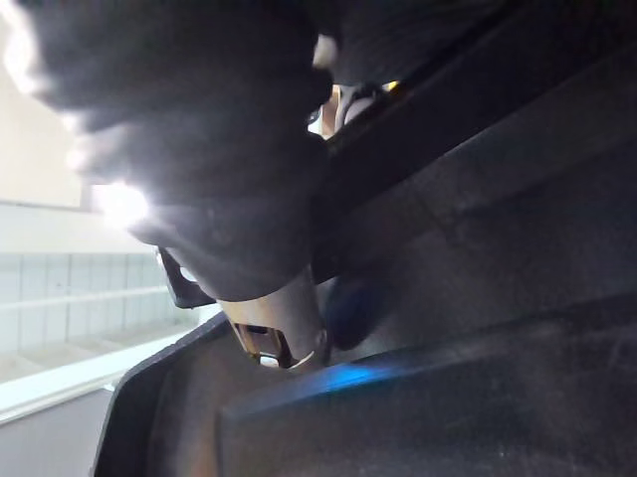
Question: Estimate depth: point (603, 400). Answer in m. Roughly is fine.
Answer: Estimated at 0.07 m.

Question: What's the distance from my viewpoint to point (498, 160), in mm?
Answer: I'd estimate 93 mm.

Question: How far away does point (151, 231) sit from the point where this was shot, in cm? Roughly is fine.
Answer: That's 6 cm.

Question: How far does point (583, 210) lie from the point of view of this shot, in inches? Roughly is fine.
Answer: 3 in or so.

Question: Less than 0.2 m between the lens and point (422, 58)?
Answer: Yes

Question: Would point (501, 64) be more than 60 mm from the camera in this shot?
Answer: Yes

